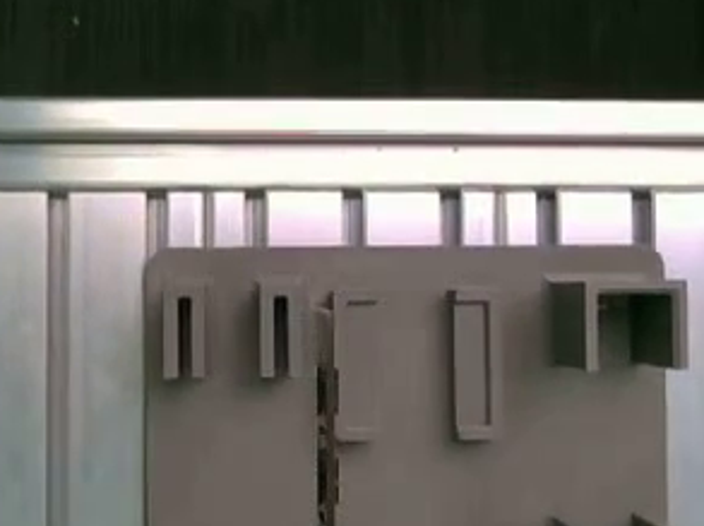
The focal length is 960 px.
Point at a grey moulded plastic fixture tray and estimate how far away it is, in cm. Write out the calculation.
Location: (503, 371)
Edges: (148, 500), (667, 497)
Span in the image = √((667 − 148)² + (500 − 497)²) = 519 px
Real span ≈ 20.7 cm
Depth = focal length × real span ÷ span in the image = 960 × 20.7 ÷ 519 = 38.3 cm
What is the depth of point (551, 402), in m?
0.379
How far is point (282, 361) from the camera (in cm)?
36.7
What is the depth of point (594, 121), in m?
0.389
